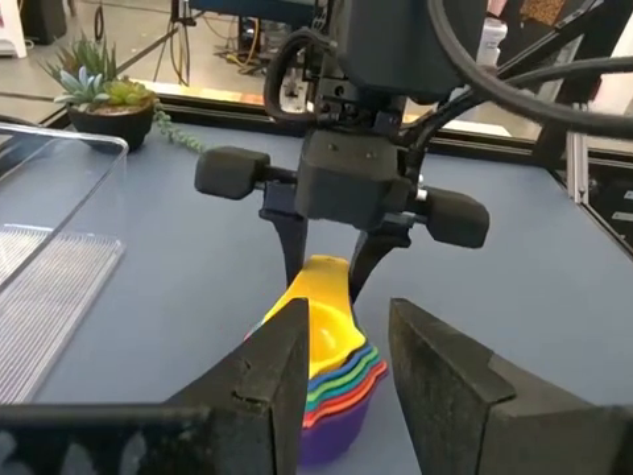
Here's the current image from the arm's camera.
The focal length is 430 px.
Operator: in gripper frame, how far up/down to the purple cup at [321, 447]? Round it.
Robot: down 0.14 m
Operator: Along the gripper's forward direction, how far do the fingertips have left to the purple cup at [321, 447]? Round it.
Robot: 0.09 m
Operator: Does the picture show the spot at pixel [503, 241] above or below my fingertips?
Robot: above
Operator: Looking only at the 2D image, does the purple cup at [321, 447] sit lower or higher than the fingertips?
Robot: lower
